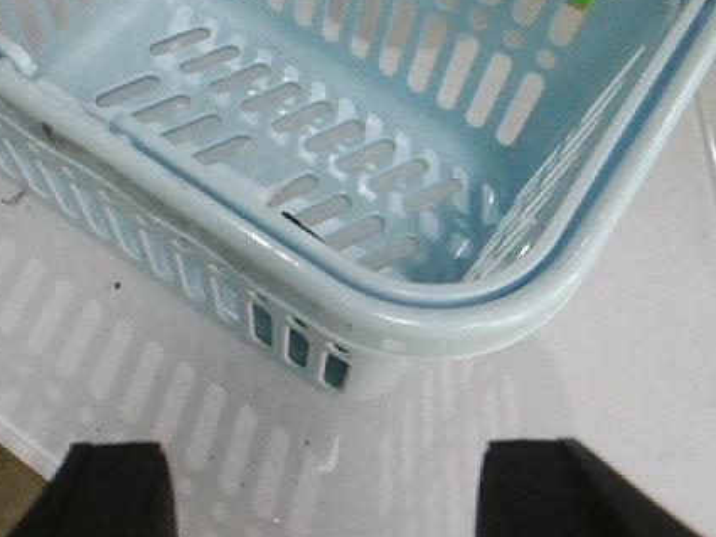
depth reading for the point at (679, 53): 28.9 centimeters.
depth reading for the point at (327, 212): 44.7 centimeters.
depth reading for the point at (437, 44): 43.2 centimeters.
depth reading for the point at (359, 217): 44.9 centimeters.
